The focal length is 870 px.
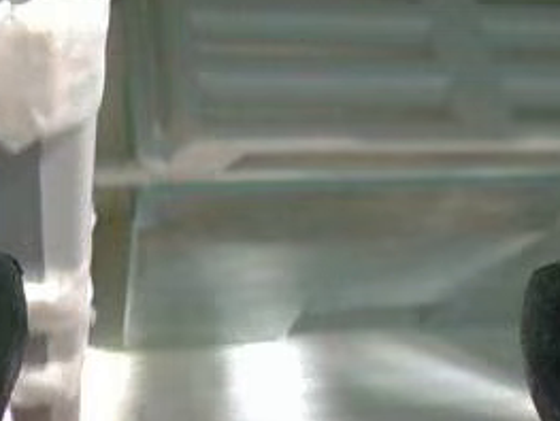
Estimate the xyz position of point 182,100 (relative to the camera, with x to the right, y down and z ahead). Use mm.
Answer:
(-41, -46, 360)

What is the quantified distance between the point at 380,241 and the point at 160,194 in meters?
0.150

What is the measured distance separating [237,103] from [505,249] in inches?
9.10

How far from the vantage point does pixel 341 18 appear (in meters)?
0.397

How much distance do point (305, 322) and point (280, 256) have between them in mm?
111

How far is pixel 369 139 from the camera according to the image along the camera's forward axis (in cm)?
36.9

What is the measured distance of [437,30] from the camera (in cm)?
40.6

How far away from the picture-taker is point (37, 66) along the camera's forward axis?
0.164m

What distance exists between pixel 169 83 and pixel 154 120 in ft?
0.061

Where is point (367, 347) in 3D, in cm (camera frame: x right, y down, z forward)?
(5.9, 9.4, 58.6)

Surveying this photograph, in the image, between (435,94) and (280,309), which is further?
(280,309)

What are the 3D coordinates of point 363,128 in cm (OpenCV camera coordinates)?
(3.5, -3.5, 37.1)

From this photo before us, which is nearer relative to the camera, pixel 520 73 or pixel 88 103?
pixel 88 103

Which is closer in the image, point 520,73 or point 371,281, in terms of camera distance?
point 520,73

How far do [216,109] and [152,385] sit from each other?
24.7 cm

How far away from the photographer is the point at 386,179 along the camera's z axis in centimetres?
38.7

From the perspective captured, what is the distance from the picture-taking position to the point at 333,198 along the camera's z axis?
0.405 meters

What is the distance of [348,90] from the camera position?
37.9 cm

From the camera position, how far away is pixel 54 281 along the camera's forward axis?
24.7 cm

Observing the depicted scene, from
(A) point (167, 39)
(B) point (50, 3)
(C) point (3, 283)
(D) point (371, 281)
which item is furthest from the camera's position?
(D) point (371, 281)

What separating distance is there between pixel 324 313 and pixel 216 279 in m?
0.107

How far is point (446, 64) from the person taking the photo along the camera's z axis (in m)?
0.397

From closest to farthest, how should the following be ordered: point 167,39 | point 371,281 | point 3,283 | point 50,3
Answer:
point 3,283 < point 50,3 < point 167,39 < point 371,281
